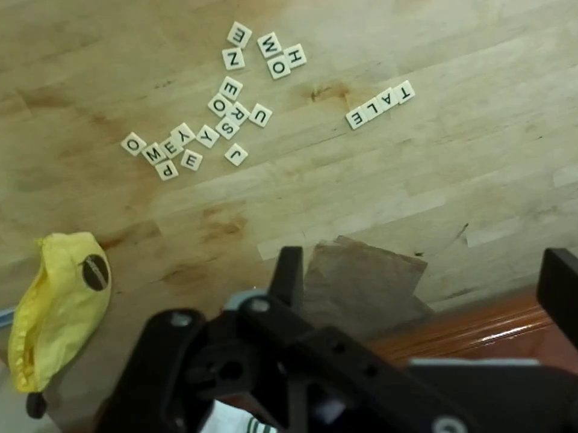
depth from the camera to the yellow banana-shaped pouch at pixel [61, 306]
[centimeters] Close to 47.6 centimeters.
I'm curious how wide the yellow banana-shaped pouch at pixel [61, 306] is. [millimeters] Maybe 94 millimeters.
